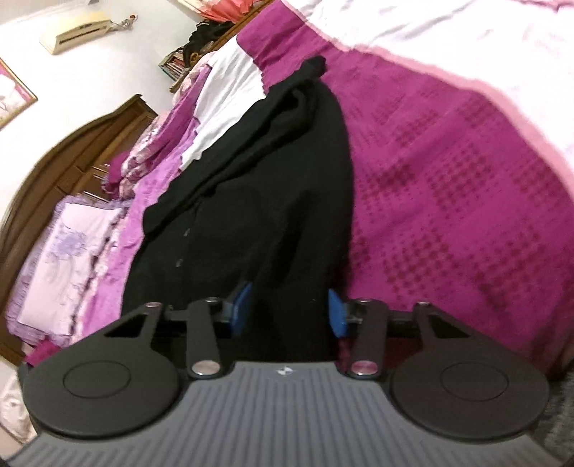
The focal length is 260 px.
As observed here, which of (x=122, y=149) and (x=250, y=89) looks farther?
(x=122, y=149)

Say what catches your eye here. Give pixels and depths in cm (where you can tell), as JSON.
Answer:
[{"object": "white sheet", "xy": [430, 28], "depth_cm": 23.5}, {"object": "cream wall-mounted air conditioner", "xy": [75, 32]}, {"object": "dark wooden headboard", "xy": [53, 172]}, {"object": "dotted weave", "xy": [448, 187], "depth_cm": 13.0}]

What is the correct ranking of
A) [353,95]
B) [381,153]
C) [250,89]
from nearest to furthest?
[381,153]
[353,95]
[250,89]

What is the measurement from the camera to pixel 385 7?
36.9cm

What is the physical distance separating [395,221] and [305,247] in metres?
0.063

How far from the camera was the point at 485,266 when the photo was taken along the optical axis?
10.0 cm

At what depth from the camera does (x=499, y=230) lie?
0.099 m

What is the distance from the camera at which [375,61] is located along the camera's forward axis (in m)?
0.276

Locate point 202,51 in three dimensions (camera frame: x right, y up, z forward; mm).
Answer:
(-837, 1719, 2173)

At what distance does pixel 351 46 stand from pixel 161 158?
2.988ft

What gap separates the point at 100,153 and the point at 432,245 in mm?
1921

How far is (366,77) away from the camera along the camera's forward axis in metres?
0.263

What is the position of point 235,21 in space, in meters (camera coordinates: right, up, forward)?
(-0.489, 1.971, 2.014)

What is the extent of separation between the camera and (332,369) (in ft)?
0.189

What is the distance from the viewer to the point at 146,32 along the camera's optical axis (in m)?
2.114

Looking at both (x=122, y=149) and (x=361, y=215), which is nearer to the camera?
(x=361, y=215)

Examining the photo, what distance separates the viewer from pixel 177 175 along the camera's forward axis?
0.663m

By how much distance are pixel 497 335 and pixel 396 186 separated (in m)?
0.106
